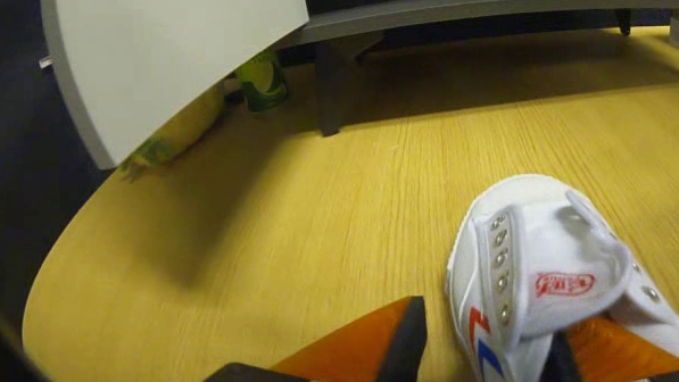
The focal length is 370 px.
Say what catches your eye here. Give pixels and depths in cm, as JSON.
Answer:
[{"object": "green can", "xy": [263, 80], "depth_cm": 47.1}, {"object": "white canvas shoe", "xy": [547, 263], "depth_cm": 12.5}, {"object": "yellow plush toy", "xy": [177, 127], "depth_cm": 42.5}]

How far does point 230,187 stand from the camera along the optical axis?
362mm

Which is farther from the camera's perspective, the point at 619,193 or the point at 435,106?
the point at 435,106

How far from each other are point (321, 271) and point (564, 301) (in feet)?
0.527

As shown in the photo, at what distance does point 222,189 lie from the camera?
36.3cm

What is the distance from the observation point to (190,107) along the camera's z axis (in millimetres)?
441

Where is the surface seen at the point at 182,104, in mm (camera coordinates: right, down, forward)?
(-79, -41, 161)

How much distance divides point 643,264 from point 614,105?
22.1 cm

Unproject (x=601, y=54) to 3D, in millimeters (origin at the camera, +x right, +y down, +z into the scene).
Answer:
(358, -216, 377)

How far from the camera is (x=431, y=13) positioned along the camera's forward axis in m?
0.259

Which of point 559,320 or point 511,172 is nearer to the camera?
point 559,320

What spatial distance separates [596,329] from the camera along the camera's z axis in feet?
0.321

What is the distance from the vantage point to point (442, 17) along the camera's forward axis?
0.852ft

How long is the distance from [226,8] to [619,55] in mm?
498

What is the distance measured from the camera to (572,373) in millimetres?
80

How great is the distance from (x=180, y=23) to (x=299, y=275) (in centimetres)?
18.3

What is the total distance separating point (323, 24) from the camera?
0.292 meters

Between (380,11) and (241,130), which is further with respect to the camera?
(241,130)
